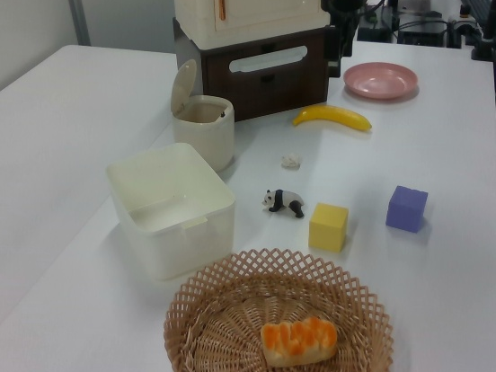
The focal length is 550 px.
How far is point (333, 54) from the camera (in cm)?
96.5
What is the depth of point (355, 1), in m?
0.941
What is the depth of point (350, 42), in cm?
105.8
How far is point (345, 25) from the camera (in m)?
0.977
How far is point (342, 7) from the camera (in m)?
0.944
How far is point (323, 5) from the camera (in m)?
0.965
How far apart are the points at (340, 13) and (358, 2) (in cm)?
3.5
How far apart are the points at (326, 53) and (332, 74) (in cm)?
5.1
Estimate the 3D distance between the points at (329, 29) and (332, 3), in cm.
4.6
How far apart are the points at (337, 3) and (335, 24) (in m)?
0.036
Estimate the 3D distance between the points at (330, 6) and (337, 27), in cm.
4.3
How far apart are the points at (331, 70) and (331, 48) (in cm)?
4.0
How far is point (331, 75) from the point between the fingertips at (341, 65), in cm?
5.0
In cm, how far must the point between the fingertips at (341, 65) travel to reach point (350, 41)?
5.3
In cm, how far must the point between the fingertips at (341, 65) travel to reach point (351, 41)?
5.3
